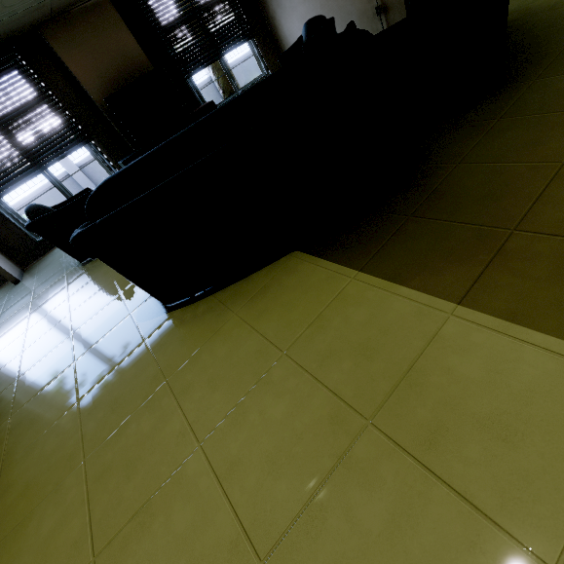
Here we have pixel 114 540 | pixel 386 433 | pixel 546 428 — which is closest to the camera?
pixel 546 428

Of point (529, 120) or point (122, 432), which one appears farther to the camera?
point (529, 120)

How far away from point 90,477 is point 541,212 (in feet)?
7.55

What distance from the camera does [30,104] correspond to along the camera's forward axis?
5.35 meters

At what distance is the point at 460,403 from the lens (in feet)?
3.10

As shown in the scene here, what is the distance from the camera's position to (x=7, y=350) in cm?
324

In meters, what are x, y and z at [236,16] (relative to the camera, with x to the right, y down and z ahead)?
(-1.00, -5.88, 6.73)

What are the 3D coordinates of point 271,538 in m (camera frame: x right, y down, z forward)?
(-0.03, 0.76, 0.95)

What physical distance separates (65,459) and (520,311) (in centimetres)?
215

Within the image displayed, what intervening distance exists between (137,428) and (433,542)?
132 cm

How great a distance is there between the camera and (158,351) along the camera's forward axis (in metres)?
1.93

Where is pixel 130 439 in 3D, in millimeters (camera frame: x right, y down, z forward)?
(-714, 743, 1518)

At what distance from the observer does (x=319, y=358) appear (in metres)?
1.31

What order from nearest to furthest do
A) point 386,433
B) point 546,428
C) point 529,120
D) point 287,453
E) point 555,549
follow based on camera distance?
point 555,549 → point 546,428 → point 386,433 → point 287,453 → point 529,120

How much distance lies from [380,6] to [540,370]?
6.63 m

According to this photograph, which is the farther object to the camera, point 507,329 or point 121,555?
point 121,555

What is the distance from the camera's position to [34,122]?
542cm

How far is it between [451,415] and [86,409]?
1913 mm

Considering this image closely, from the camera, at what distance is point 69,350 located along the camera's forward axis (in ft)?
8.33

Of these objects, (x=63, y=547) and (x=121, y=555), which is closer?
(x=121, y=555)

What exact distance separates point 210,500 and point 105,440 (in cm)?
79

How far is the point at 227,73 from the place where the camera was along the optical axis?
6903 millimetres

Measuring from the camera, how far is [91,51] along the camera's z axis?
5.50 metres
